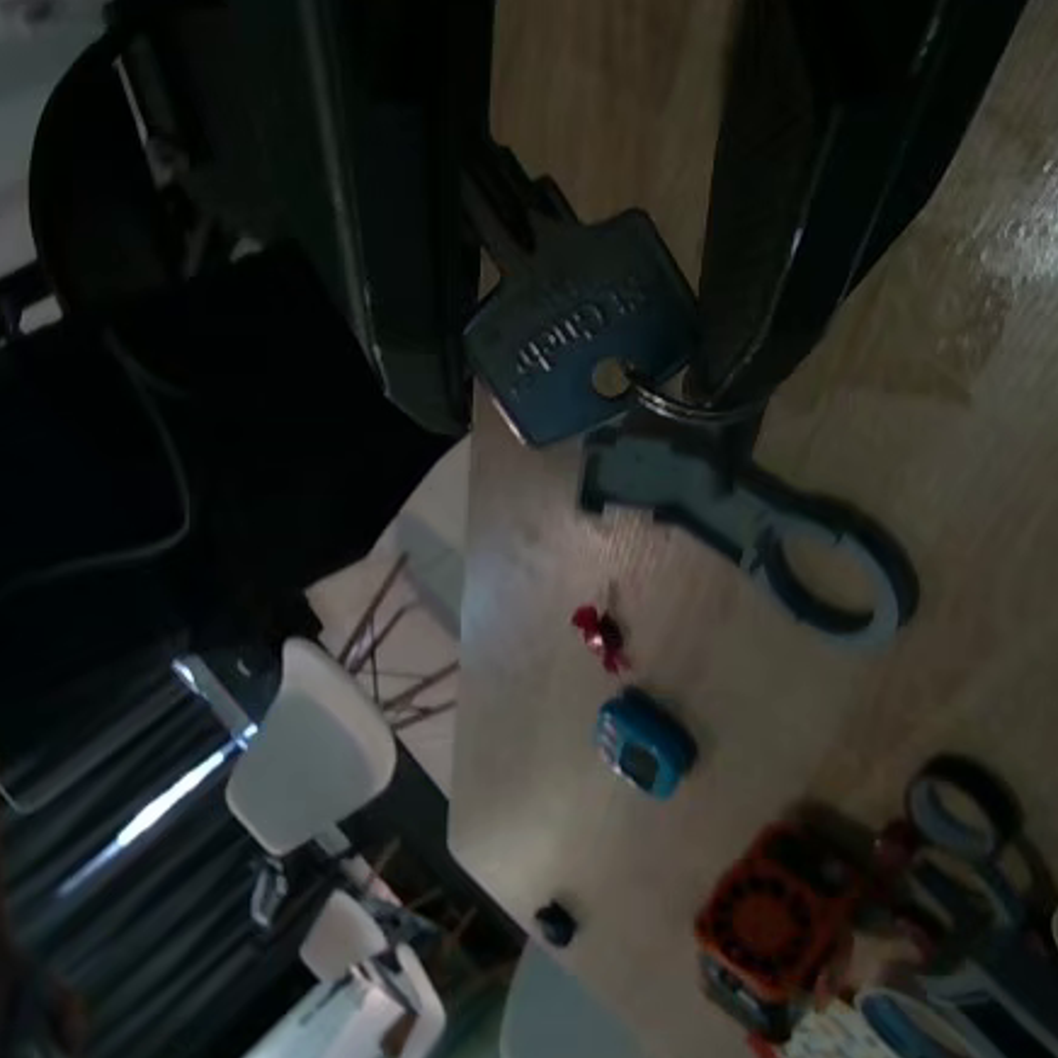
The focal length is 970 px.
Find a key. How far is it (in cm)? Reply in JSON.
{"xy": [571, 345], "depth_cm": 10.2}
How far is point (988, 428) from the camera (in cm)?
28.8
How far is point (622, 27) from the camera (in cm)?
29.7
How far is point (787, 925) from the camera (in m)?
0.460
